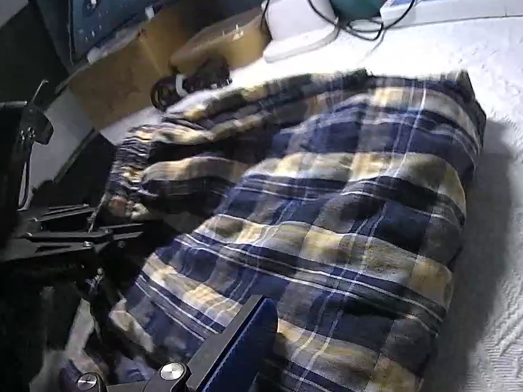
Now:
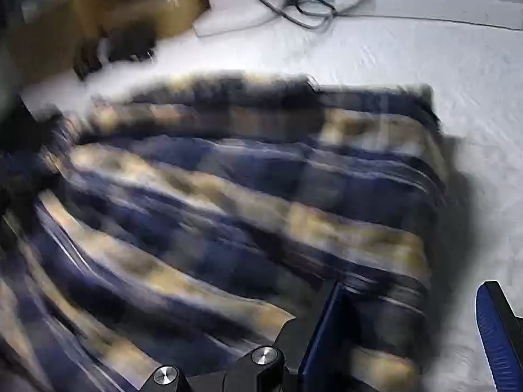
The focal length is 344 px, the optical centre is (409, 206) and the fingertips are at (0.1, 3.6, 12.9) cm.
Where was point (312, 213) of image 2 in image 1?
[367, 156]
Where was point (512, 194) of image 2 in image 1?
out of view
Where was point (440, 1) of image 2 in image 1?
[467, 3]
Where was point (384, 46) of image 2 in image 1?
[429, 45]
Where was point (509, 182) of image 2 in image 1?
out of view
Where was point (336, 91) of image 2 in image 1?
[387, 76]
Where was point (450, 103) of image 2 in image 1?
[489, 74]
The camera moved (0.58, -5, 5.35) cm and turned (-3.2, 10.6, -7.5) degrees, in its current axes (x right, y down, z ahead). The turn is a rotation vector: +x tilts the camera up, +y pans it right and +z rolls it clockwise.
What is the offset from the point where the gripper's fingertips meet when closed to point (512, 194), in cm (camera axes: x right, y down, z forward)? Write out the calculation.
In image 1: out of view, so can't triangulate
Depth by eye: about 15.6 cm
Right of the camera = (x - centre x) * depth / focal length = (512 - 409) * 15.6 / 344 = 4.7 cm
Down from the camera = (y - centre y) * depth / focal length = (194 - 206) * 15.6 / 344 = -0.5 cm
Offset = (right, down, depth) - fingertips = (4.7, -0.5, 15.6) - (0.1, 3.6, 12.9) = (4.6, -4.1, 2.7) cm
Between the fingers? no
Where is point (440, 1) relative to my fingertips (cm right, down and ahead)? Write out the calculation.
In image 1: (467, 3)
Lens distortion: too large to triangulate
Depth by eye: about 27.0 cm
Right of the camera: about 2.8 cm
Down from the camera: about -18.4 cm
Offset = (right, down, depth) - fingertips = (2.8, -18.4, 27.0) - (0.1, 3.6, 12.9) = (2.7, -22.0, 14.1) cm
Between the fingers? no
